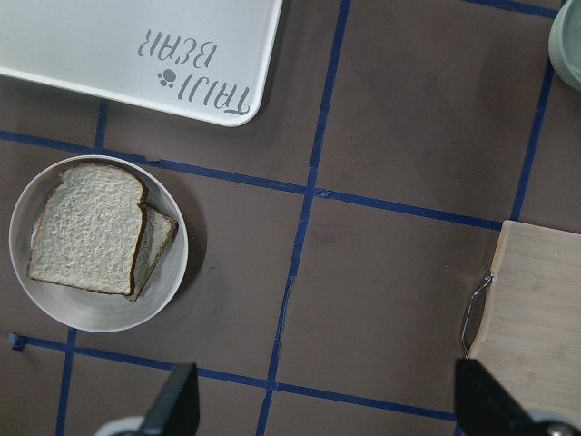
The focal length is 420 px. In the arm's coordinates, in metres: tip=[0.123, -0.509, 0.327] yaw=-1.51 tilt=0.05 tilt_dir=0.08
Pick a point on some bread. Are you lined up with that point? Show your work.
Bread: pixel (92, 222)
Where the gripper would land: (304, 251)
Gap right in the picture: about -0.229 m
Gap up in the picture: about 0.042 m
Picture right, in the arm's axes = (cos(yaw), sin(yaw)) = (cos(-1.51), sin(-1.51)) = (0.061, -0.998)
Picture up, in the arm's axes = (-sin(yaw), cos(yaw)) = (0.998, 0.061)
Move = gap right * picture right + gap up * picture up = -0.229 * (0.061, -0.998) + 0.042 * (0.998, 0.061) = (0.028, 0.231) m
New position = tip + move = (0.123, -0.509) + (0.028, 0.231) = (0.151, -0.278) m
Length of the move = sqrt(0.028^2 + 0.231^2) = 0.233 m
Lined up (within 0.02 m)? 0.233 >= 0.02, so no
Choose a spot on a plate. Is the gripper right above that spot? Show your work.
Plate: pixel (87, 311)
Where the gripper would land: (304, 251)
Gap right in the picture: about -0.256 m
Gap up in the picture: about -0.065 m
Picture right, in the arm's axes = (cos(yaw), sin(yaw)) = (cos(-1.51), sin(-1.51)) = (0.061, -0.998)
Picture up, in the arm's axes = (-sin(yaw), cos(yaw)) = (0.998, 0.061)
Move = gap right * picture right + gap up * picture up = -0.256 * (0.061, -0.998) + (-0.065) * (0.998, 0.061) = (-0.080, 0.252) m
New position = tip + move = (0.123, -0.509) + (-0.080, 0.252) = (0.043, -0.257) m
Length of the move = sqrt((-0.080)^2 + 0.252^2) = 0.264 m
Lined up (within 0.02 m)? 0.264 >= 0.02, so no
